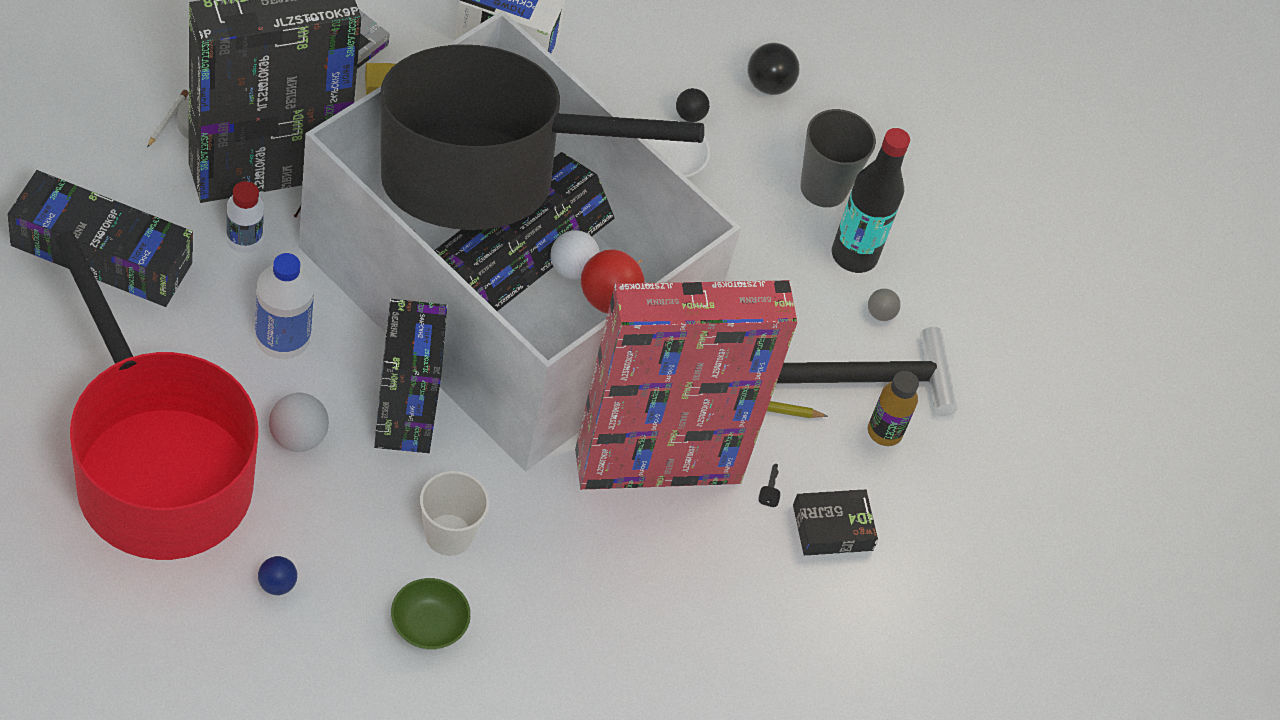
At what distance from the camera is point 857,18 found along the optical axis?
11.211 feet

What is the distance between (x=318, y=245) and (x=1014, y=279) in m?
0.861

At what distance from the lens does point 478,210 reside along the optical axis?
2870 mm

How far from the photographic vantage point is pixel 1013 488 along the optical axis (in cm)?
304.7

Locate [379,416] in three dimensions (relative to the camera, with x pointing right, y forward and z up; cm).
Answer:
(-29.1, 289.3, -6.3)

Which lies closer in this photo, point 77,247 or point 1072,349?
point 77,247

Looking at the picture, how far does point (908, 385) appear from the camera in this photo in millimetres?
2974

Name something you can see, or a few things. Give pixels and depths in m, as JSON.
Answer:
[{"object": "cup", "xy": [452, 511], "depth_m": 2.908}]

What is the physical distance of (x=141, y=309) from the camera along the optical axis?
9.865 ft

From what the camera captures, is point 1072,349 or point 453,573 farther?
point 1072,349

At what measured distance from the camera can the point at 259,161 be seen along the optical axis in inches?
120.83

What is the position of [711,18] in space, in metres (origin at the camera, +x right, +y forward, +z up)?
(0.093, 3.380, 0.445)

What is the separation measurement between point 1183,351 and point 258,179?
3.766ft

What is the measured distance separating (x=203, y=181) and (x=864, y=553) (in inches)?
35.10

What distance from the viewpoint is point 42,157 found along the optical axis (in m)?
3.104

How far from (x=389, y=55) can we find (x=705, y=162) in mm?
424

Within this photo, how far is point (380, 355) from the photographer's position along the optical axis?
3020 mm
